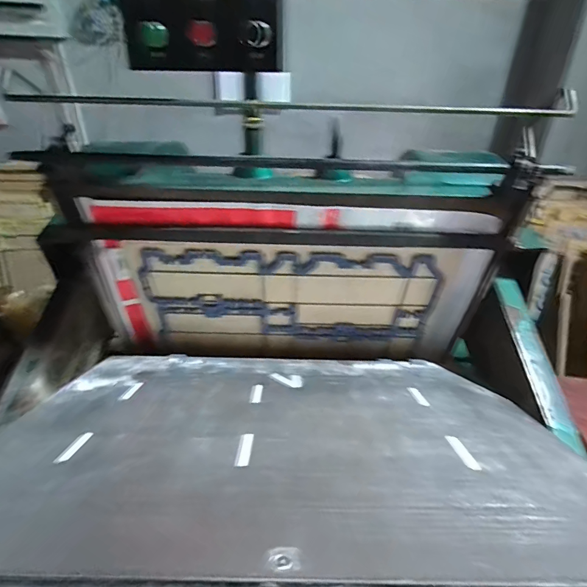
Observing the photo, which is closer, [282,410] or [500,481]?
[500,481]

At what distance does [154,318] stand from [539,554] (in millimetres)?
959

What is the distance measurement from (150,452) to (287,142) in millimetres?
1127

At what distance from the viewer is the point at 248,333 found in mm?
1136

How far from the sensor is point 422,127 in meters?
2.085

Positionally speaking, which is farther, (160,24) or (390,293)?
(390,293)

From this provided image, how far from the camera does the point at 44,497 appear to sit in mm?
516

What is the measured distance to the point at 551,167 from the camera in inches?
30.11

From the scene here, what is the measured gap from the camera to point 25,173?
2262mm

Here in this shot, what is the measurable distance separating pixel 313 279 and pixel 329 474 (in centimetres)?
49.9

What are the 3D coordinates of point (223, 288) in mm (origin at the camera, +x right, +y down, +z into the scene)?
(-175, -13, 998)

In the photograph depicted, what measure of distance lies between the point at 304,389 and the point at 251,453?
0.285m

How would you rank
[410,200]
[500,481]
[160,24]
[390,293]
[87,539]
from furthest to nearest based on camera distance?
[390,293] > [410,200] > [500,481] > [160,24] > [87,539]

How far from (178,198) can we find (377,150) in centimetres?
147.5

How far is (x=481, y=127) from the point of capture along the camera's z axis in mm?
2247

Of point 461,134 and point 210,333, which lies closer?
point 210,333

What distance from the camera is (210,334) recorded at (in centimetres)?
114.4

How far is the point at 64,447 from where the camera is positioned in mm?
638

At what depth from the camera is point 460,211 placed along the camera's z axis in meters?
0.859

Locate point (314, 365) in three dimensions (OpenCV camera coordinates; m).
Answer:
(0.057, 0.193, 1.072)

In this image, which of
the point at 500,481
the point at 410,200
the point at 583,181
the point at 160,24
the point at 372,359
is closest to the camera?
the point at 160,24

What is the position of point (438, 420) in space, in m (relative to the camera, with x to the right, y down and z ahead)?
(0.273, 0.239, 0.751)

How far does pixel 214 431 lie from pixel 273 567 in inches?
12.20
